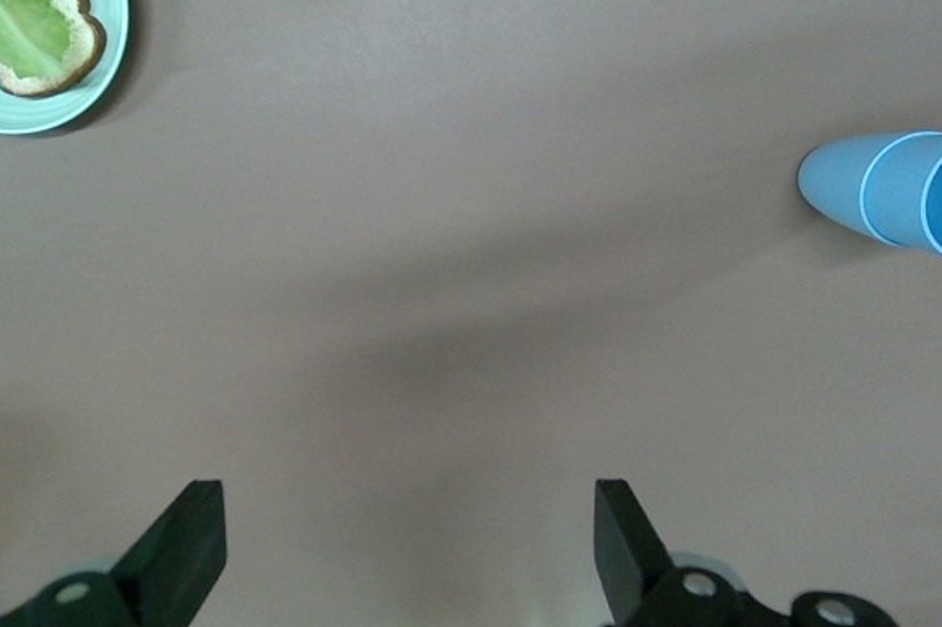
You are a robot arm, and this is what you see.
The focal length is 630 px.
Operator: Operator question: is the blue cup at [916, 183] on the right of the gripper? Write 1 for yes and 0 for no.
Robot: 1
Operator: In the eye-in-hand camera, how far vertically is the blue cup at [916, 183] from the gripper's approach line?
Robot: Moving 0.087 m up aligns it.
